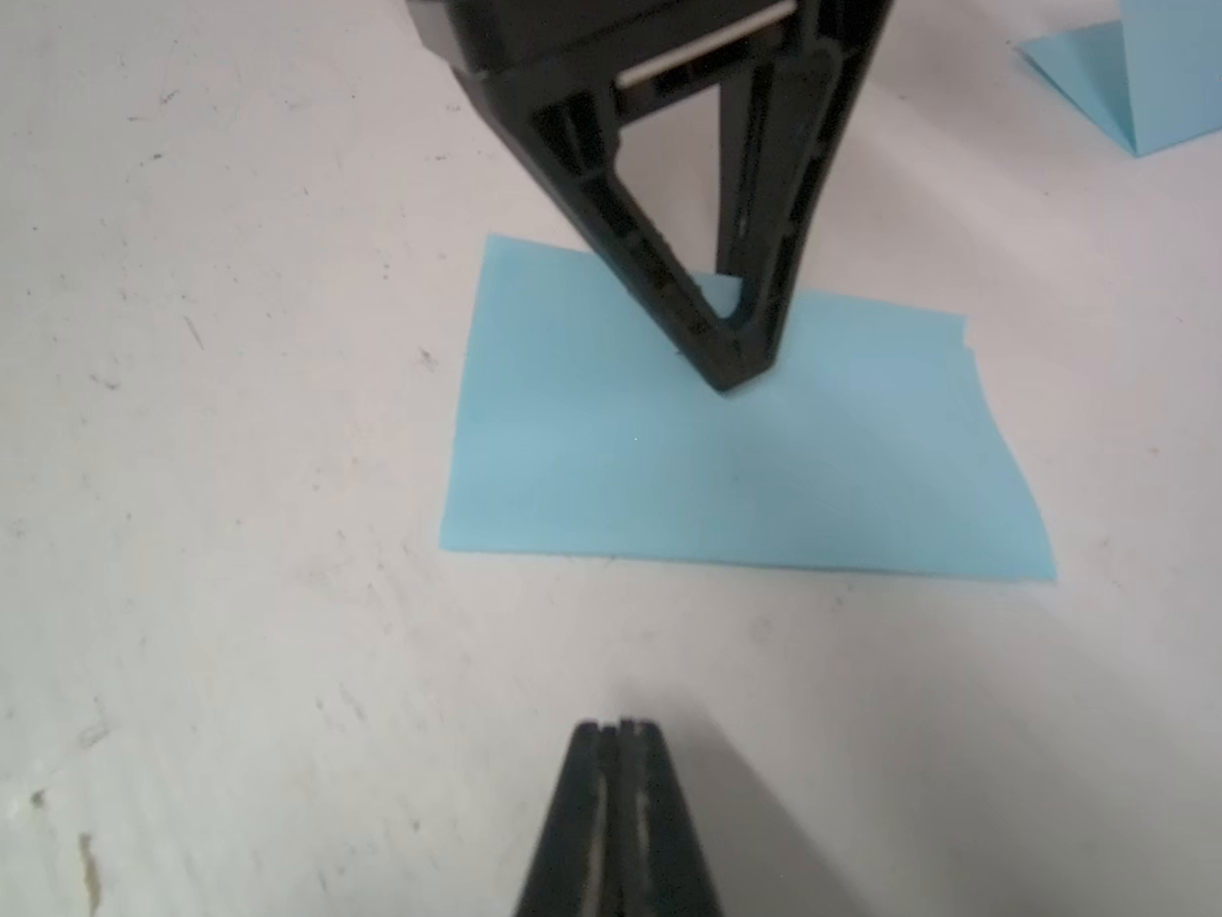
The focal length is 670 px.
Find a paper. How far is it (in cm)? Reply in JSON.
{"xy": [676, 477], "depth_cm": 13.8}
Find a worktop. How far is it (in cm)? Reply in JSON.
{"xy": [57, 405], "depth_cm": 13.1}
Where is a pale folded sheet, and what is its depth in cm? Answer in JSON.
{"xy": [1220, 25], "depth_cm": 22.1}
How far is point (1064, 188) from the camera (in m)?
0.202
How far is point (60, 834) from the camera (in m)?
0.097
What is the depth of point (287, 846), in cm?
9.9
